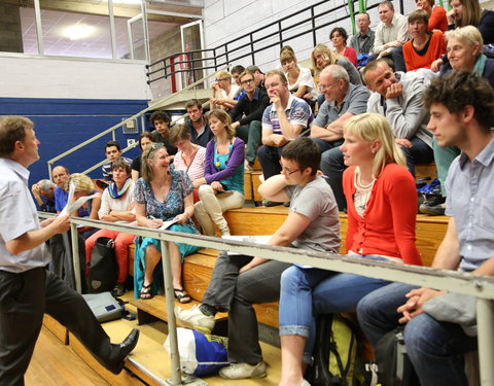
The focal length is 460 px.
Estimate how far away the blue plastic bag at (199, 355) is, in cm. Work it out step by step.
Endpoints: (178, 351), (227, 351)
Physical span ~ 23.0 cm
Apparent span = 227 - 178 = 49 px
Distance from the camera = focal length * physical span / apparent span = 460 * 23.0 / 49 = 215.9 cm
